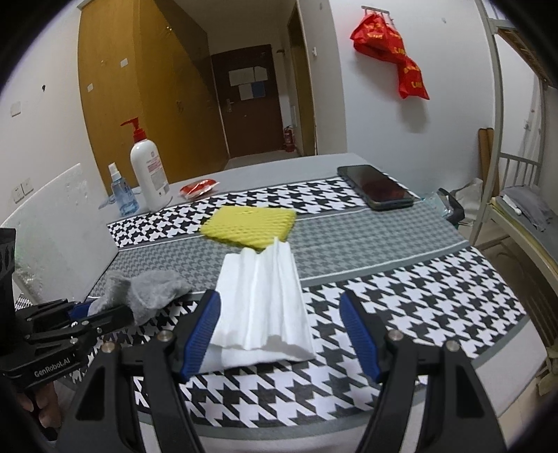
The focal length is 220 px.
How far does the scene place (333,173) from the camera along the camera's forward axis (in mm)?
403

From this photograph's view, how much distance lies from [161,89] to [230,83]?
85.98 inches

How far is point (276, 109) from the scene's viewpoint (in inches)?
126.95

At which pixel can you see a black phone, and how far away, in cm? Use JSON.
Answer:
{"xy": [377, 186], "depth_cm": 30.7}

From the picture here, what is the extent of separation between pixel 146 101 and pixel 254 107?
254.0 cm

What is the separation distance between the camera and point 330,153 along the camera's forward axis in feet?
5.13

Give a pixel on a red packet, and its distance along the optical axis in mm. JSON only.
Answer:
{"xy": [198, 186], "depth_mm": 380}

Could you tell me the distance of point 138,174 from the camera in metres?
0.33

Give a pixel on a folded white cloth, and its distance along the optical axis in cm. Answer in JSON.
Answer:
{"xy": [262, 303], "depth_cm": 16.1}

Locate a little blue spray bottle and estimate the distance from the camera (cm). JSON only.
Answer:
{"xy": [120, 194], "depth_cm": 37.9}

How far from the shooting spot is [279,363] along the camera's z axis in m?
0.13

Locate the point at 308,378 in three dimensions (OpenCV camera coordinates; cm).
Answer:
(1.9, 9.4, 12.0)

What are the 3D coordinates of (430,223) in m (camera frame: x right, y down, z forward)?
(0.201, -0.019, 0.233)

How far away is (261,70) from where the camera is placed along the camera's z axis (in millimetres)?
2782

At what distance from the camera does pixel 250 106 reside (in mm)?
3157

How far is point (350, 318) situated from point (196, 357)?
0.244 ft

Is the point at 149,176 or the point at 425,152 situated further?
the point at 425,152

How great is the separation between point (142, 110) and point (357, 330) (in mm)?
1594

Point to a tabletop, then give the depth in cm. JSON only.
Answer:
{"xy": [453, 296], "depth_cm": 14.2}

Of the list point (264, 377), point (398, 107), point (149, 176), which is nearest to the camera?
point (264, 377)

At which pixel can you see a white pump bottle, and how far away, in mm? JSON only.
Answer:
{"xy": [148, 171], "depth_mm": 339}

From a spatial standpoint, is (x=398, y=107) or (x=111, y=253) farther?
(x=398, y=107)

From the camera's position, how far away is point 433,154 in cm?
119.7
